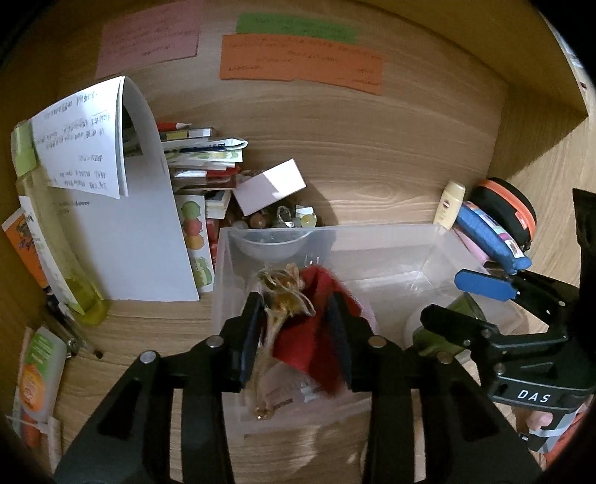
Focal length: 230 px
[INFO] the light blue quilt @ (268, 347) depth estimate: Not found
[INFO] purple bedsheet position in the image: Purple bedsheet not found
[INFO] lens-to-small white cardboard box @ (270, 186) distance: 8.9 inches
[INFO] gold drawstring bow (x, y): (285, 302)
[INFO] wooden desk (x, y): (149, 328)
